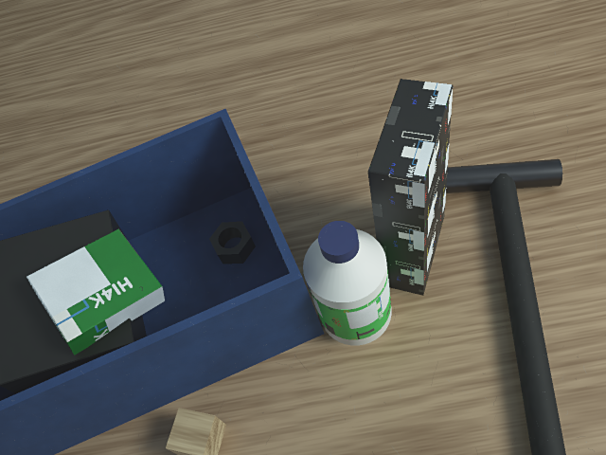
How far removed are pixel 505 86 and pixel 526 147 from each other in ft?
0.293

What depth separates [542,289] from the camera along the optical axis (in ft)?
1.734

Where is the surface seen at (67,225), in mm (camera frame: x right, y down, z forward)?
(-215, -2, 523)

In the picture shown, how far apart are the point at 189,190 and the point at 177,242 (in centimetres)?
5.9

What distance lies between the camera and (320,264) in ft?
1.469

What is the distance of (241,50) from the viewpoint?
0.768 meters

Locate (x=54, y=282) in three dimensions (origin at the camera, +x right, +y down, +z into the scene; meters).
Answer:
(-0.204, 0.045, 0.470)

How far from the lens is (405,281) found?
0.530 meters

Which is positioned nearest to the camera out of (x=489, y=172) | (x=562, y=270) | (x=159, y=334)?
(x=159, y=334)

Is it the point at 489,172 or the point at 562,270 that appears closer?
the point at 562,270

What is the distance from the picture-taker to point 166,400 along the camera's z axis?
1.723 feet

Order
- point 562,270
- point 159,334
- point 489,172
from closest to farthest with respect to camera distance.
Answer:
point 159,334, point 562,270, point 489,172

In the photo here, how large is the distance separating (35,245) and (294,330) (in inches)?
9.61

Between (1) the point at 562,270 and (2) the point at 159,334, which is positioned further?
(1) the point at 562,270

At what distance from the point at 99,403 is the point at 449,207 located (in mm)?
377

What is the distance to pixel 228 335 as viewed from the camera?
470 mm

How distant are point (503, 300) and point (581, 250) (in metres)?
0.090

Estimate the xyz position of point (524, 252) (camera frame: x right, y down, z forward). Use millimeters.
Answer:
(200, 23, 525)

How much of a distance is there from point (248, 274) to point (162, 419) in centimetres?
15.9

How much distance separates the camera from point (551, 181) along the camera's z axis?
0.566 m

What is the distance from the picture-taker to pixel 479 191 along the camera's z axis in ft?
1.916

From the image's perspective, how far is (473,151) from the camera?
2.035ft
